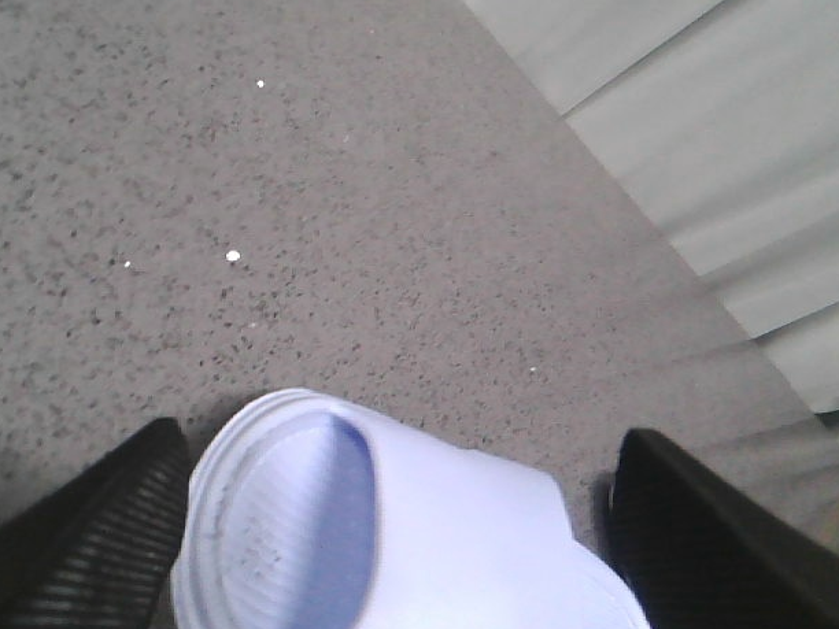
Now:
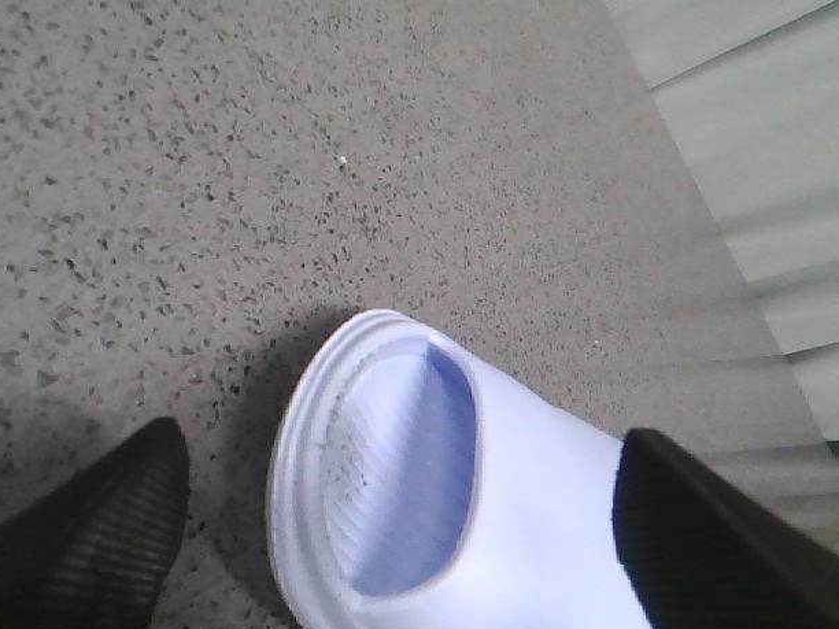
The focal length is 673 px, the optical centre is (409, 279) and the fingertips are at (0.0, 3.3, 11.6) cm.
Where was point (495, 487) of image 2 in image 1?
[397, 542]
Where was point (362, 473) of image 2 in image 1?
[275, 549]
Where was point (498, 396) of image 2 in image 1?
[399, 453]
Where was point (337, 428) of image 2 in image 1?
[232, 515]
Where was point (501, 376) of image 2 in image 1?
[405, 431]
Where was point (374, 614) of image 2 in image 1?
out of view
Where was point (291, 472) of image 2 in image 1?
[187, 565]
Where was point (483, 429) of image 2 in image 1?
[381, 489]
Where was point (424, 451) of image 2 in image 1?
[344, 514]
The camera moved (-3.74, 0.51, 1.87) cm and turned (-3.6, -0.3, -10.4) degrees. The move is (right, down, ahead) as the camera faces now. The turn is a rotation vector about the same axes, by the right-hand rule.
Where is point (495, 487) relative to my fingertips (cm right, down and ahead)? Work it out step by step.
In image 1: (397, 542)
Lens distortion: small
Corrected for the turn = (397, 542) rotated by (3.6, 0.3, 10.4) degrees = (358, 489)
Shift in x = 358 - 495 = -137 px
Pixels from centre = 358 - 409 = -51 px
Depth = (focal length · move right - pixels from centre · move ahead) / shift = (673 · (-3.74) - (-51) · 1.87) / (-137) = (-2517.02 - (-95.37)) / (-137) = -2421.65 / (-137) = 17.7 cm
Right of the camera = (x - centre x) · depth / focal length = (495 - 409) · 17.7 / 673 = 2.3 cm
Down from the camera = (y - centre y) · depth / focal length = (487 - 279) · 17.7 / 673 = 5.5 cm
From the fingertips = (right, down, depth) - fingertips = (2.3, 5.5, 17.7) - (0.0, 3.3, 11.6) = (2.3, 2.2, 6.1) cm
Between the fingers? no
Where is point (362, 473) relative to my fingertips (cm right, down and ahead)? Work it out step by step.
In image 1: (275, 549)
Lens distortion: small
Corrected for the turn = (275, 549) rotated by (3.6, 0.3, 10.4) degrees = (240, 474)
Shift in x = 240 - 362 = -122 px
Pixels from centre = 240 - 409 = -169 px
Depth = (focal length · move right - pixels from centre · move ahead) / shift = (673 · (-3.74) - (-169) · 1.87) / (-122) = (-2517.02 - (-316.03)) / (-122) = -2200.99 / (-122) = 18.0 cm
Right of the camera = (x - centre x) · depth / focal length = (362 - 409) · 18.0 / 673 = -1.3 cm
Down from the camera = (y - centre y) · depth / focal length = (473 - 279) · 18.0 / 673 = 5.2 cm
From the fingertips = (right, down, depth) - fingertips = (-1.3, 5.2, 18.0) - (0.0, 3.3, 11.6) = (-1.3, 1.9, 6.4) cm
Between the fingers? no
